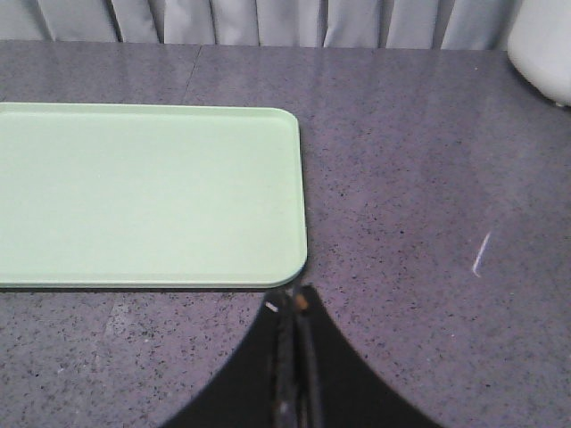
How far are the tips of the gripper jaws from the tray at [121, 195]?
About 338 mm

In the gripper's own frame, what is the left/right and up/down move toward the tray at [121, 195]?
Left 156 mm and down 67 mm

